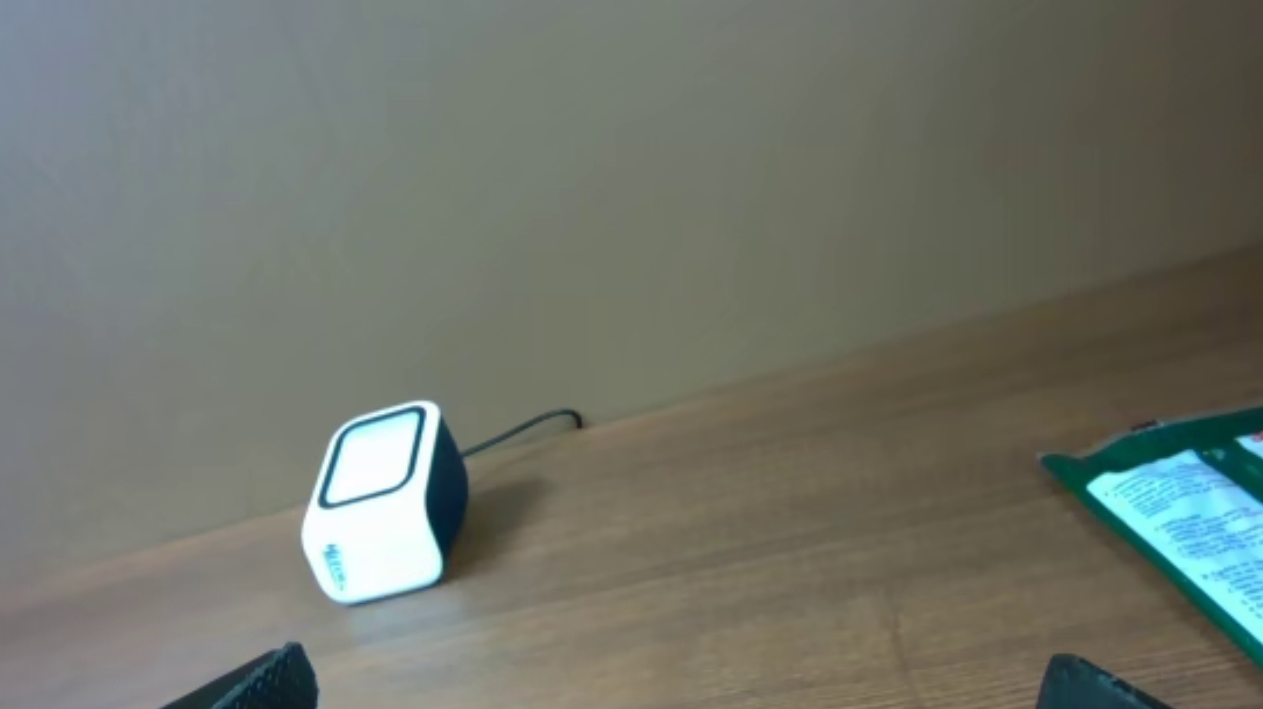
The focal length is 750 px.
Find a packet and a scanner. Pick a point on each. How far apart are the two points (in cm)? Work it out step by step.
Packet: pixel (1250, 554), depth ~ 31.7 cm
Scanner: pixel (385, 506), depth ~ 47.8 cm
Gap across the image ~ 42.9 cm
Depth gap = 47.8 - 31.7 = 16.1 cm
Straight-line distance = sqrt(gap across the image**2 + depth gap**2) = sqrt(42.9**2 + 16.1**2) = 45.8 cm
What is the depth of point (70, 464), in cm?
65.8
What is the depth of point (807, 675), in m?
0.334
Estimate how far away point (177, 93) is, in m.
0.528
